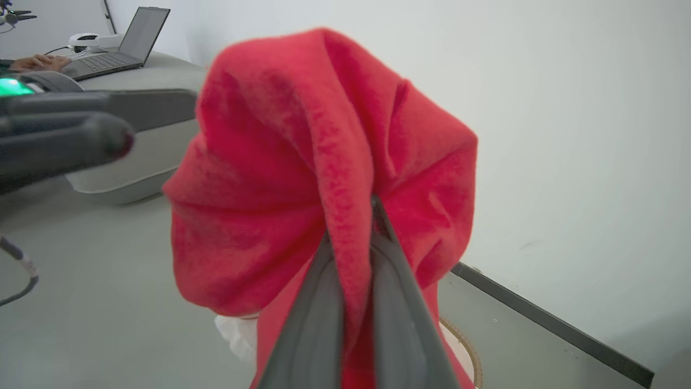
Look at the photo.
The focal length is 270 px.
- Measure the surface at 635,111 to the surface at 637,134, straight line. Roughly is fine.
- The distance of the surface at 635,111 from the surface at 637,134 is about 0.03 metres.
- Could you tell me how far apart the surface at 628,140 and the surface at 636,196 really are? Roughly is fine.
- The direct distance between the surface at 628,140 and the surface at 636,196 works out to 0.08 metres.
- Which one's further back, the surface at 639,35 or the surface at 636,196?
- Between the surface at 639,35 and the surface at 636,196, the greater distance from the camera belongs to the surface at 636,196.
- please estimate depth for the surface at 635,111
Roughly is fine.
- From the lens, the surface at 635,111 is about 0.33 metres away.
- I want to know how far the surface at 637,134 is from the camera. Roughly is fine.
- From the viewpoint of this photo, the surface at 637,134 is 0.33 metres away.
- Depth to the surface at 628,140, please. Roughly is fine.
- The surface at 628,140 has a depth from the camera of 0.34 metres.
